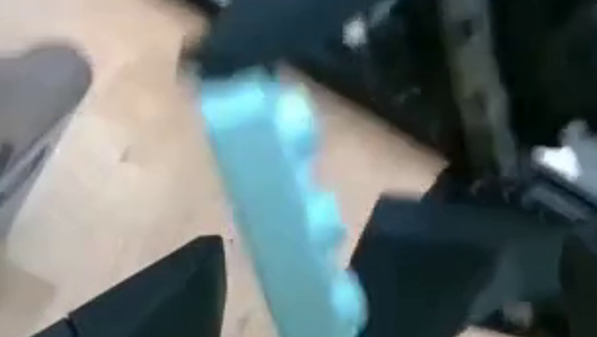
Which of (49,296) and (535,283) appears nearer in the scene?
(535,283)

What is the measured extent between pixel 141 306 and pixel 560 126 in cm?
11.9

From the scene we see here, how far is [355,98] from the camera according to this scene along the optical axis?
508 millimetres

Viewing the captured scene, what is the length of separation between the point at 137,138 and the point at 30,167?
11.0 centimetres

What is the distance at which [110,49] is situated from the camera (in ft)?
1.341

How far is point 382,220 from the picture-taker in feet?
0.589

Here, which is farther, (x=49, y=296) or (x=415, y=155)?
(x=415, y=155)

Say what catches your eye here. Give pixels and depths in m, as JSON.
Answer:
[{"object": "brick", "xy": [286, 255], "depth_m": 0.093}]

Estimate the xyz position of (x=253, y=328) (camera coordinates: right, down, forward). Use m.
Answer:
(-0.021, 0.076, 0.307)

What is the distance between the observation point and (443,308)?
14.2 centimetres

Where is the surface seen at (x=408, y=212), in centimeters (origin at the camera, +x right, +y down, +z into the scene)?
(3.1, 1.2, 17.9)

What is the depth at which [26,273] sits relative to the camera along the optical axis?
0.270m

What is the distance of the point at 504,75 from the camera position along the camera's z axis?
0.154m

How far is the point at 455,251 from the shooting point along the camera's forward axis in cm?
15.8

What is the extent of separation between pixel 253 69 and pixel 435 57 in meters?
0.071

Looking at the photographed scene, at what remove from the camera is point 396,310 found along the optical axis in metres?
0.146

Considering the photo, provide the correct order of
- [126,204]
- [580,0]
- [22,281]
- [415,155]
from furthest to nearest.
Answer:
[415,155] → [126,204] → [22,281] → [580,0]
